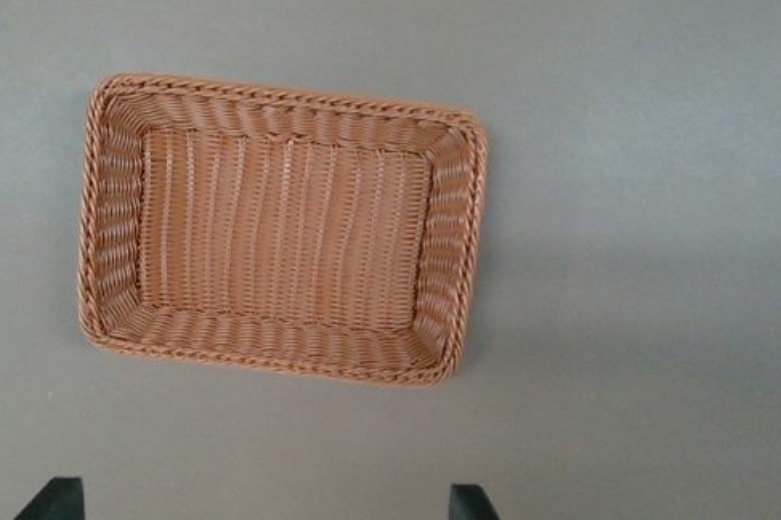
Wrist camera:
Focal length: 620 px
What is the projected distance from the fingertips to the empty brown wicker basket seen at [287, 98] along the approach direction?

It's 38.0 centimetres.

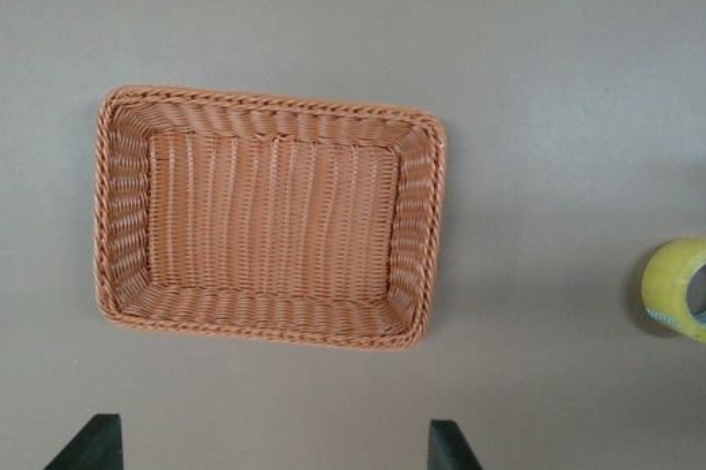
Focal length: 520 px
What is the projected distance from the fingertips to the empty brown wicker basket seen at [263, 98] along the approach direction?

It's 36.0 centimetres.

